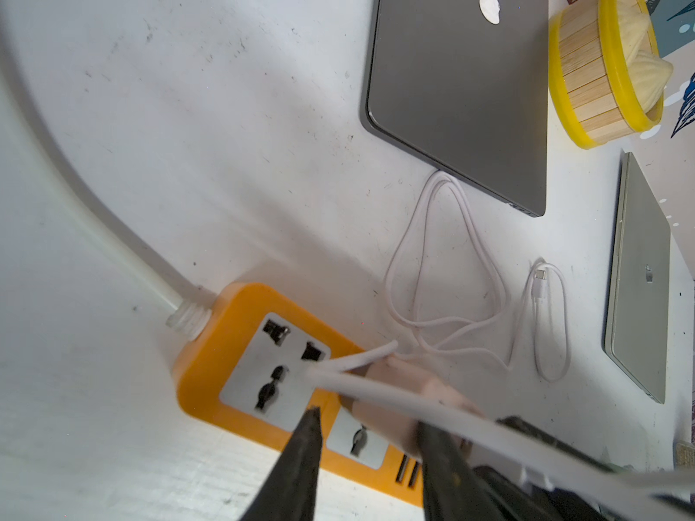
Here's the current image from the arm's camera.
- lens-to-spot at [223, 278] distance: 14 centimetres
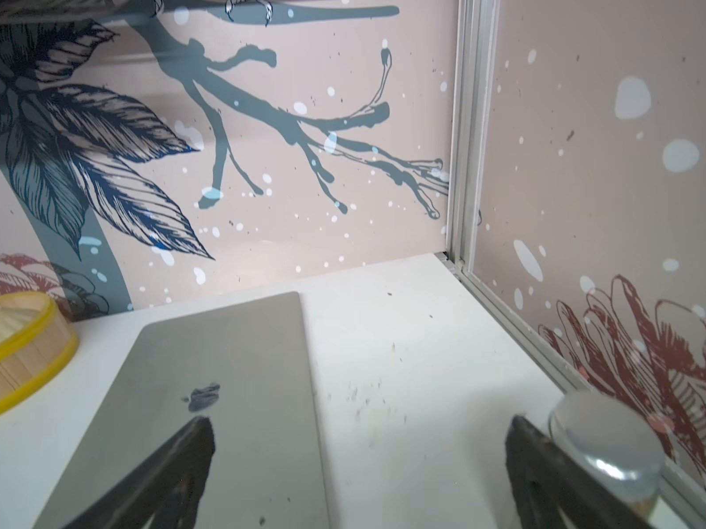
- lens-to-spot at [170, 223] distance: 48 centimetres
